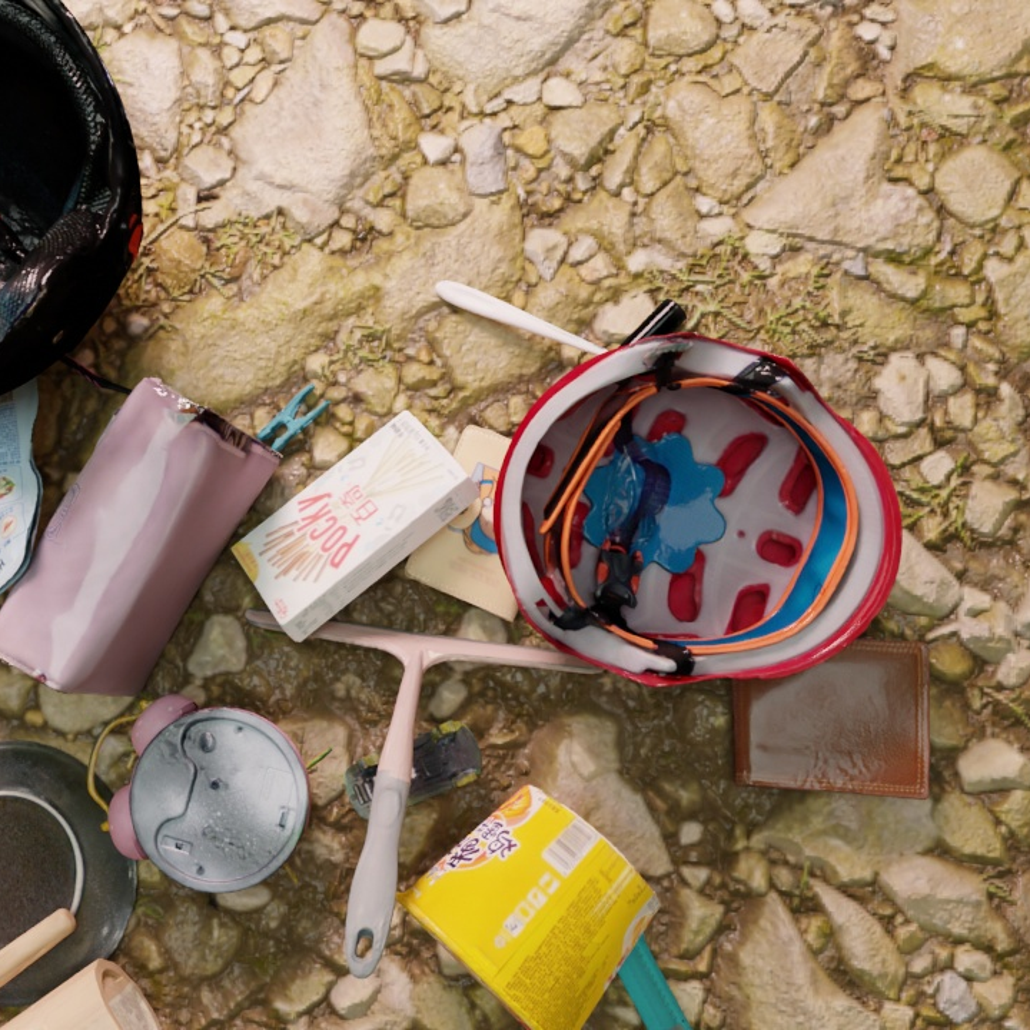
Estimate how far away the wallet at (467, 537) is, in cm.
88.9
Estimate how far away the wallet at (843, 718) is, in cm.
84.1
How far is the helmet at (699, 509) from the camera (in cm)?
81.7
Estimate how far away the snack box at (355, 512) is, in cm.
87.8
